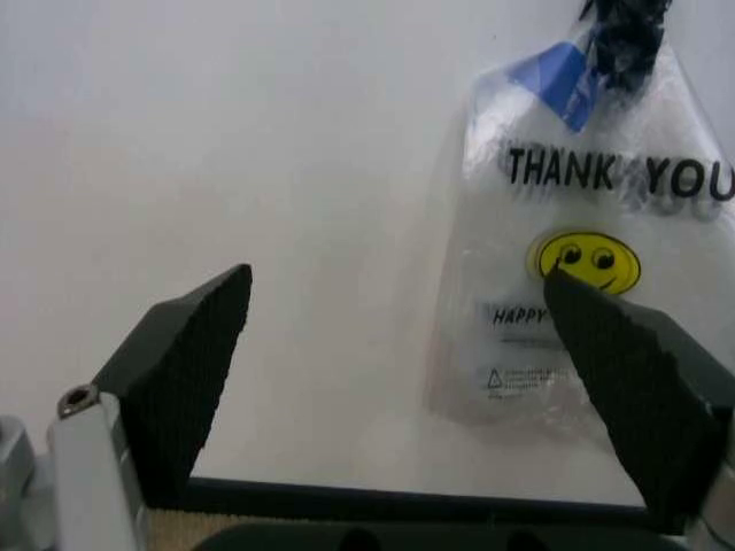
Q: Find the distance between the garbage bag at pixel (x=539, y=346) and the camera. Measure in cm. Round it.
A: 48 cm
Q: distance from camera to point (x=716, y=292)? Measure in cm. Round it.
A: 40 cm
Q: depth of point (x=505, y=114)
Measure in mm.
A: 402 mm
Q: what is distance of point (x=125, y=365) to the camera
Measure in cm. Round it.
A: 8 cm
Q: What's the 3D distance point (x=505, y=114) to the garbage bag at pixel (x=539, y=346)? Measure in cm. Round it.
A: 23 cm
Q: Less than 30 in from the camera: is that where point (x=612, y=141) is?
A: yes
